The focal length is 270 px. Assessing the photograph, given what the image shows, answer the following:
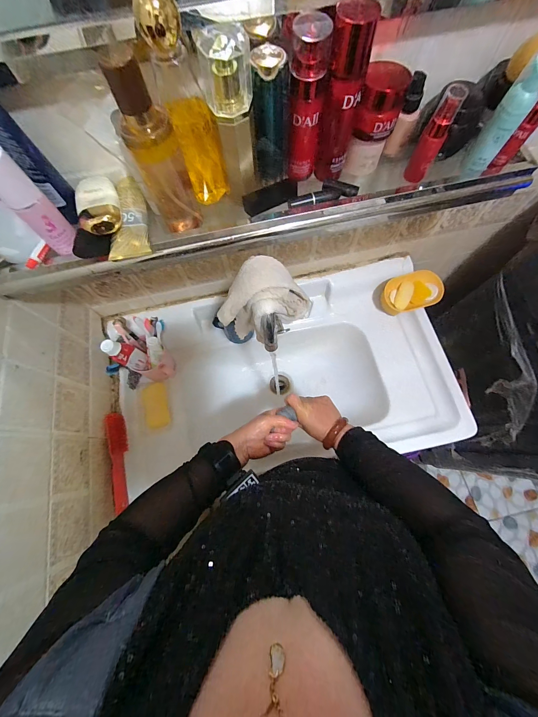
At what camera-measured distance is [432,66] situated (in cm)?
34.9

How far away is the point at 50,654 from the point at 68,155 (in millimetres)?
502

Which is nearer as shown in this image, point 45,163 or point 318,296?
point 45,163

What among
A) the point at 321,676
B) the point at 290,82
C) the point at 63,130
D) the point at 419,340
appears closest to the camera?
the point at 321,676

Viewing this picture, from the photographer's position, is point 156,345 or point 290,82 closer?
point 290,82

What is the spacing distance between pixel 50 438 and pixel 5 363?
140 mm

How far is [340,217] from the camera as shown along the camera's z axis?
393 mm

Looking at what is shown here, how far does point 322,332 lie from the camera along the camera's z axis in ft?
2.598

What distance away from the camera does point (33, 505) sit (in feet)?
1.308

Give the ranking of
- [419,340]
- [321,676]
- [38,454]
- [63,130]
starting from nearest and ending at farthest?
1. [321,676]
2. [63,130]
3. [38,454]
4. [419,340]

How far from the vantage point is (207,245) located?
0.387 metres

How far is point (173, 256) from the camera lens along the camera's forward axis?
0.392 metres

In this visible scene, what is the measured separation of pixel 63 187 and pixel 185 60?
0.682ft

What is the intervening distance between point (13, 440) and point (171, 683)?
384 mm

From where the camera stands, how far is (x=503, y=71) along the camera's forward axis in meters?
0.340

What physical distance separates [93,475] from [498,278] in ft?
3.382

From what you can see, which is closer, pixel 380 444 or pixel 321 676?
pixel 321 676

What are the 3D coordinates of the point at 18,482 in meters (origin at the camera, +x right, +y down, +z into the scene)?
(-0.348, 0.172, 0.380)

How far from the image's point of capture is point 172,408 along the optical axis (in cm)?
69.0

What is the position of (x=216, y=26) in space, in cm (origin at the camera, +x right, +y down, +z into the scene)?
(-5.0, -31.8, 26.2)

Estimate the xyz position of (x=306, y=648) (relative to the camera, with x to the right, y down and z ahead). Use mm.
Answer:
(25, 196, 186)

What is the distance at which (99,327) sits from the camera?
66.4cm

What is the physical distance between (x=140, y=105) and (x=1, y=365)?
38.7 centimetres
